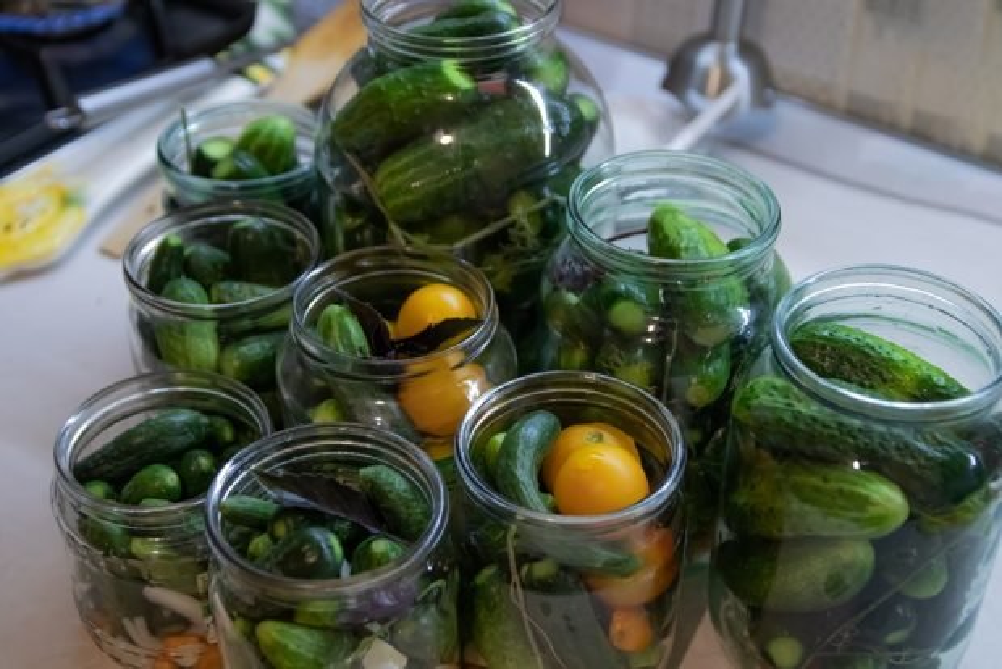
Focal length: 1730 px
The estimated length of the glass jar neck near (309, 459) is 90 mm.
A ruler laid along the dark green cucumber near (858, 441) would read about 93 mm.
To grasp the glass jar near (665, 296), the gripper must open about 99 mm.
